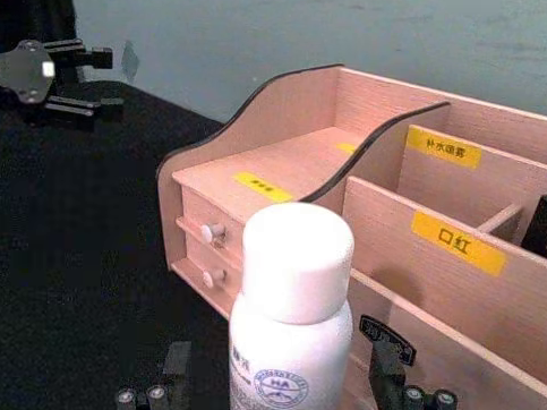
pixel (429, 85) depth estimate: 16.8 in
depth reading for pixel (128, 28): 30.6 in
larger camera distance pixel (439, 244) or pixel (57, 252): Pixel (57, 252)
